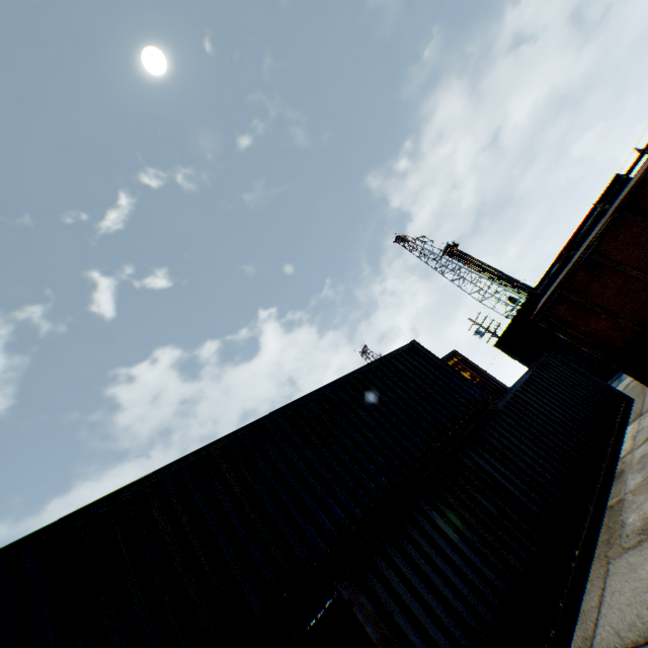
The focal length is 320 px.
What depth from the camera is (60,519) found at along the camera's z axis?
470 cm

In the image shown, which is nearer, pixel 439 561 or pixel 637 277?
pixel 439 561

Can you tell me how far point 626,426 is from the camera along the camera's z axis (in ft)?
32.7

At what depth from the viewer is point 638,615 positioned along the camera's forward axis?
14.2 ft

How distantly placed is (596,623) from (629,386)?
462 inches

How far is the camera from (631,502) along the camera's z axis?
654 centimetres

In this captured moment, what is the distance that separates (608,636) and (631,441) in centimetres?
622

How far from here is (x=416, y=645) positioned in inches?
181

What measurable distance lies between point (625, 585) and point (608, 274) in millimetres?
5282

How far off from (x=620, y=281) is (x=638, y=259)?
47 centimetres

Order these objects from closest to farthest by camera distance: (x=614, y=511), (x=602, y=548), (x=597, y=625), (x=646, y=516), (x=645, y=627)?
(x=645, y=627), (x=597, y=625), (x=646, y=516), (x=602, y=548), (x=614, y=511)

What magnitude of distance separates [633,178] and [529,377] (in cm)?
668

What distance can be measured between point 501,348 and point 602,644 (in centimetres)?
2139

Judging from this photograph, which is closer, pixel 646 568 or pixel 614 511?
pixel 646 568

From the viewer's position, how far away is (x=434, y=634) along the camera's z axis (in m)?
4.76

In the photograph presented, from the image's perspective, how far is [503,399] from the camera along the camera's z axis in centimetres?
961

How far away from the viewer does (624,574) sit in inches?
203

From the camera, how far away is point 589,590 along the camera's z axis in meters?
5.59

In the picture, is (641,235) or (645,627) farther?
(641,235)

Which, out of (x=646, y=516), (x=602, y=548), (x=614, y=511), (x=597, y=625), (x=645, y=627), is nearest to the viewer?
(x=645, y=627)

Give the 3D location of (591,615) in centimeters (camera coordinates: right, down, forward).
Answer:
(422, 458, 510)

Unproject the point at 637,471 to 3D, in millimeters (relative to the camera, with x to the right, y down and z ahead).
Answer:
(7046, 3312, 7285)

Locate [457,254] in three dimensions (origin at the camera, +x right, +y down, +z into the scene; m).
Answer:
(22.83, -11.89, 55.56)
